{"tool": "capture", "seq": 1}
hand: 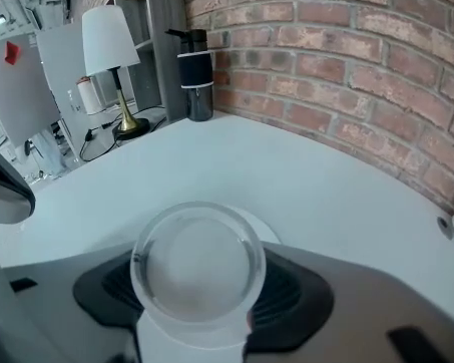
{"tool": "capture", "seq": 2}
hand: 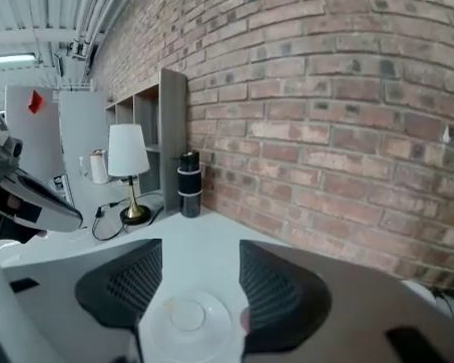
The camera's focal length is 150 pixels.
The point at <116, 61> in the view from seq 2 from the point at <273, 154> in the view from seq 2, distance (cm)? 171.6
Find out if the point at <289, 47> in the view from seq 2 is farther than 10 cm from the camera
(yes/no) Yes.
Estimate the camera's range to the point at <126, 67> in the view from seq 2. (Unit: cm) 86.7
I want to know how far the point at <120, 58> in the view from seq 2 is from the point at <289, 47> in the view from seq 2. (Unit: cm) 148.9
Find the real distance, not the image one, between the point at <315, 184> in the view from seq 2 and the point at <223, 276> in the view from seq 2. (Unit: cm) 33.5
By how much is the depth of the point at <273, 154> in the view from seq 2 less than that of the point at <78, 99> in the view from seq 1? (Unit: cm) 14.6
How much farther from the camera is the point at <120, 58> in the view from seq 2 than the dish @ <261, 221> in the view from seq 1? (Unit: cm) 73.2
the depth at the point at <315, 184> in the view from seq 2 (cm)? 39.5
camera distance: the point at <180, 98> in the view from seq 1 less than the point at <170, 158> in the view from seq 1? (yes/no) No.
